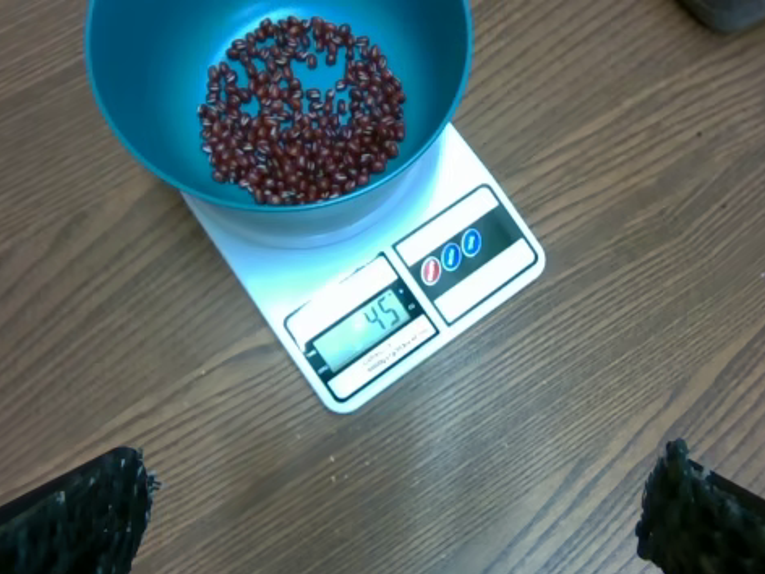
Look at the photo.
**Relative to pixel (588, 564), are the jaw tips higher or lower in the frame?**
Higher

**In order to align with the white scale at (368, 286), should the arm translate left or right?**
Left

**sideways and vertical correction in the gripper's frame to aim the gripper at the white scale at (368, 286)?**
Left by 0.8 inches and down by 2.1 inches

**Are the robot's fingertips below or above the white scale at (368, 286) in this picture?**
Below

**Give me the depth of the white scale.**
~11.5 inches

